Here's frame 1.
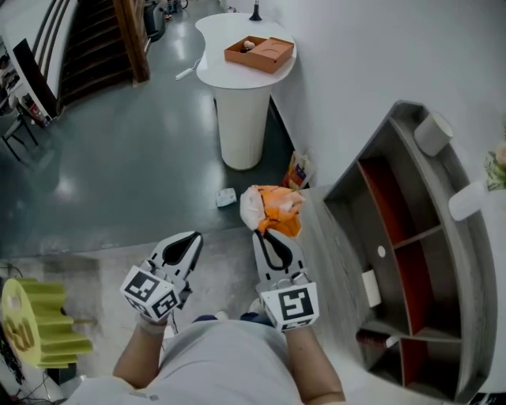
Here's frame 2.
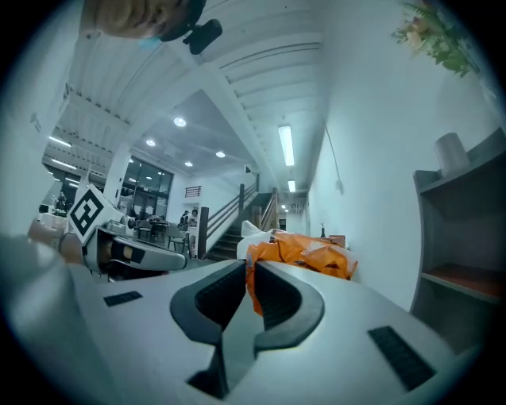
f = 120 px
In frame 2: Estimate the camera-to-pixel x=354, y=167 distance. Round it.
0.8 m.

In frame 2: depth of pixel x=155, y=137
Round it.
2.2 m.

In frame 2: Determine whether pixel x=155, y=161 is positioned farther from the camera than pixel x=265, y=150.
Yes.

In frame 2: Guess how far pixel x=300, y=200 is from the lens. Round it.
4.2 m.

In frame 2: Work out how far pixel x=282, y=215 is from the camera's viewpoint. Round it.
4.5 m.

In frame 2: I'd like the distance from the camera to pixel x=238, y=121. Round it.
1.7 m.

